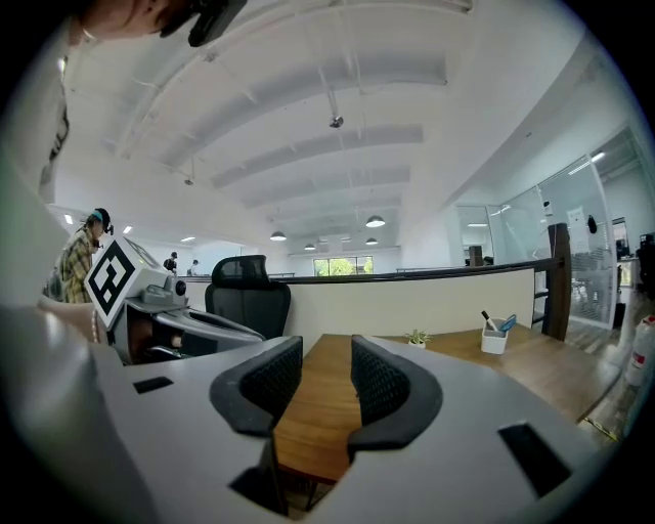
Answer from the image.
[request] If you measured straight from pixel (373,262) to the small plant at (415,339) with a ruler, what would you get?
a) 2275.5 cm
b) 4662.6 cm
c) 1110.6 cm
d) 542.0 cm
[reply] d
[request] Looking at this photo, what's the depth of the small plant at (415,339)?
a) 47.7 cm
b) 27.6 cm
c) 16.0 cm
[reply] a
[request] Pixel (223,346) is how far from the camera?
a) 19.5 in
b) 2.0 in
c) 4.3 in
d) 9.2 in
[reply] c
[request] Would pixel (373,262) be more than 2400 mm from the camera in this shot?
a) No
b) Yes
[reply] b
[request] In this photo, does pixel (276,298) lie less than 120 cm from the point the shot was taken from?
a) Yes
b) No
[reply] a
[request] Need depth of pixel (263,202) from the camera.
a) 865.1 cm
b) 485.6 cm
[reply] b
